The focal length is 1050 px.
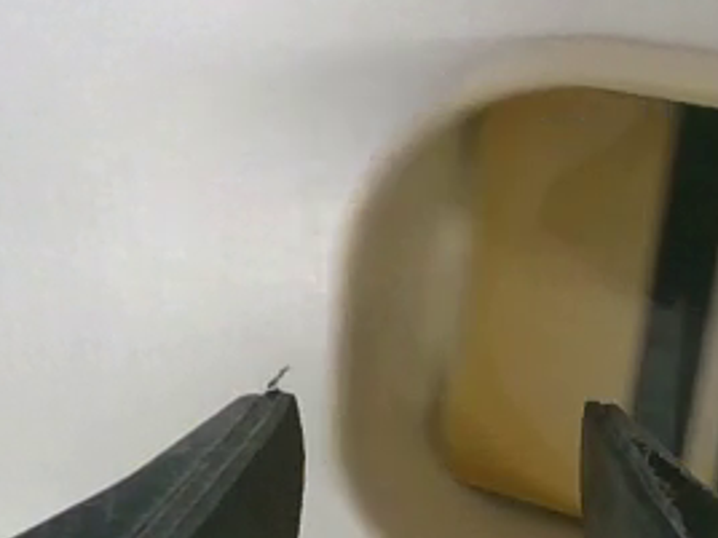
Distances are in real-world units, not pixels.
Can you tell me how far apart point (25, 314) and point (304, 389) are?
0.065 meters

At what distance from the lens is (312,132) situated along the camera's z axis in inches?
8.47

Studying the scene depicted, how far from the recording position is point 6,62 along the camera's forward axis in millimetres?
222

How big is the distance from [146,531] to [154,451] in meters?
0.159

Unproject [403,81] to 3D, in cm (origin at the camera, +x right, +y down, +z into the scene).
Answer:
(0.9, -3.7, 20.8)

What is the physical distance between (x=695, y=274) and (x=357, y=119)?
7.3 centimetres

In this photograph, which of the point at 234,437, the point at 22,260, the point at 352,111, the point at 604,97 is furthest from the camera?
the point at 22,260

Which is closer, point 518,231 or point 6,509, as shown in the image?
point 518,231

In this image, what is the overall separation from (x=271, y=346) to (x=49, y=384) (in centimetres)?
5.5

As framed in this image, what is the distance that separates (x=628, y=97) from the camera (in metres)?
0.184

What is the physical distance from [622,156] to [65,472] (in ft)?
0.504

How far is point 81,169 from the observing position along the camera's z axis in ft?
0.749

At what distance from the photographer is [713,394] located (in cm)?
19.9

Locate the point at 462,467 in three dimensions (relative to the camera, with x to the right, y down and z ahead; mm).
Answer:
(21, 41, 219)

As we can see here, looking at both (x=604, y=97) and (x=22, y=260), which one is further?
(x=22, y=260)

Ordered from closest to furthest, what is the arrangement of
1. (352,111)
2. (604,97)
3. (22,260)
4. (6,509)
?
(604,97) → (352,111) → (22,260) → (6,509)

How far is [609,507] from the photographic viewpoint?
0.116 m

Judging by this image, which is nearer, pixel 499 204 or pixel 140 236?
pixel 499 204

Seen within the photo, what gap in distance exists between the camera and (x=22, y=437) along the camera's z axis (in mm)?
257

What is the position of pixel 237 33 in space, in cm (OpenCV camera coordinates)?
(-2.4, -4.6, 21.1)

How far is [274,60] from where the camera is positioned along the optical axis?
0.693ft

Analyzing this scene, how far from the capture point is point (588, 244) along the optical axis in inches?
7.72

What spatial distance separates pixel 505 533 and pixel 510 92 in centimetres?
8.9
